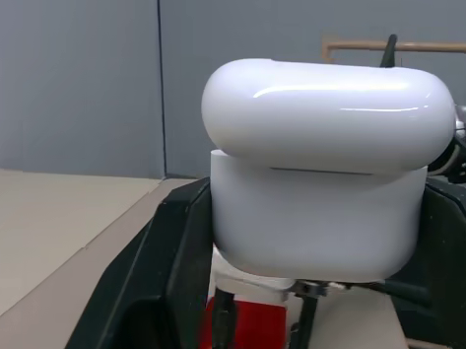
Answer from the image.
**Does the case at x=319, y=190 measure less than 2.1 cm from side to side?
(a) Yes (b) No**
b

